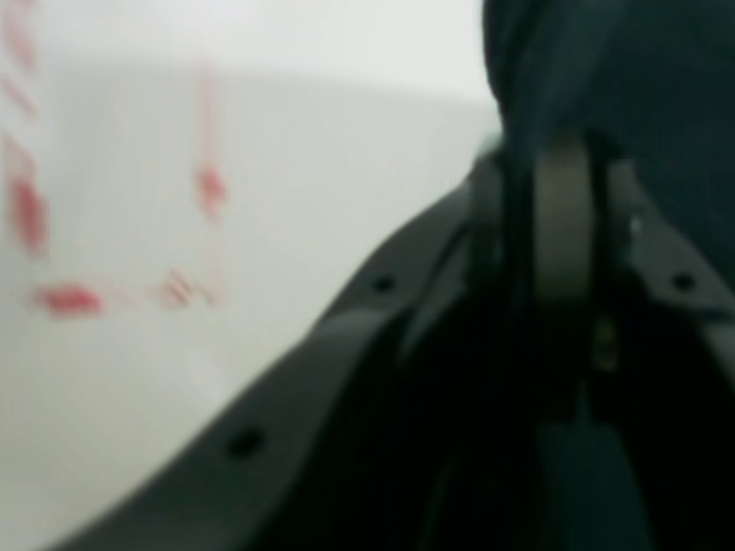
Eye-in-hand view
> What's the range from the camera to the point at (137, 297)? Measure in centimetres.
29.0 cm.
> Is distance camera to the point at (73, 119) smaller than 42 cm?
Yes
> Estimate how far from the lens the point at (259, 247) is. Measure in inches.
Depth: 10.6 in.
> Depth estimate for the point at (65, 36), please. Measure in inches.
Maybe 12.5 in.
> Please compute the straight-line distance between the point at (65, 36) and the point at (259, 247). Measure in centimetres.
I'd say 13.4 cm.
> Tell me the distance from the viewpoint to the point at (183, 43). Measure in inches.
Depth: 11.6 in.
